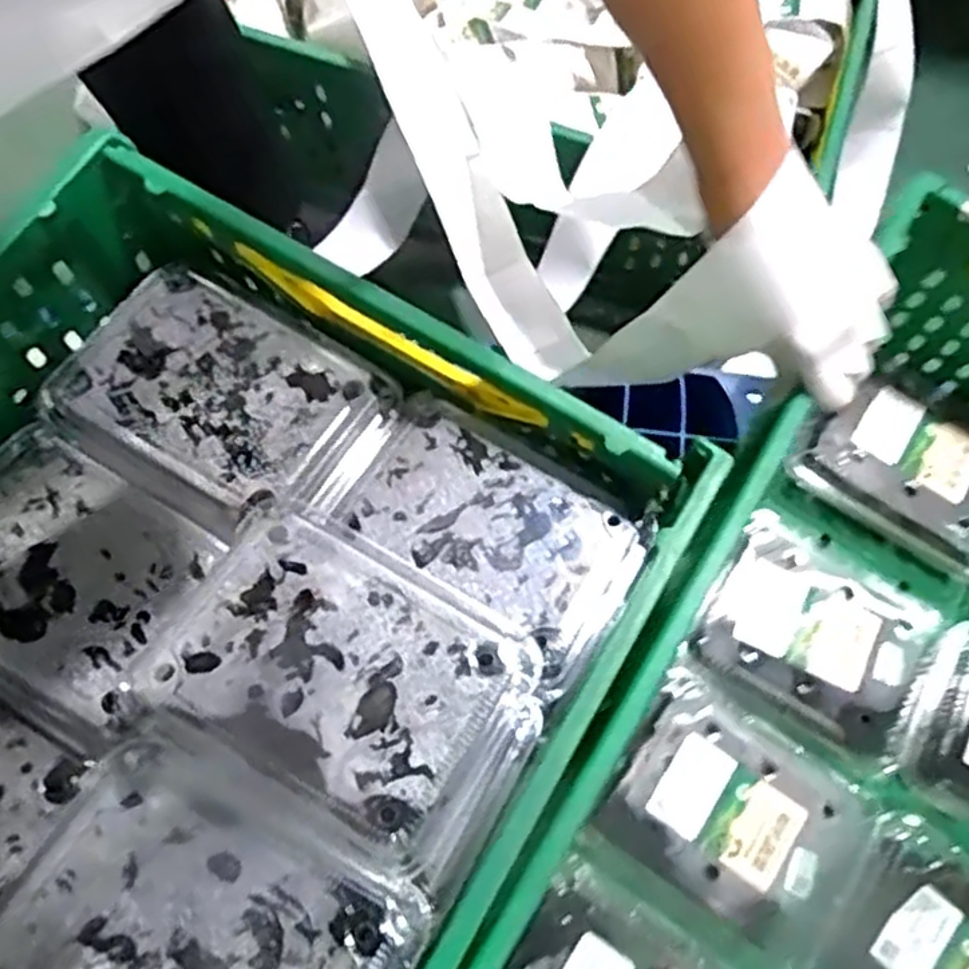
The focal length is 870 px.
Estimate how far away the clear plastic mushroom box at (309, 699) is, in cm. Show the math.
Endpoints: (195, 591), (507, 797)
Real span ≈ 18.3 cm
Span in the image = sqrt((507 - 195)^2 + (797 - 591)^2) = 374 px
Distance = focal length * real span / span in the image = 870 * 18.3 / 374 = 42.6 cm
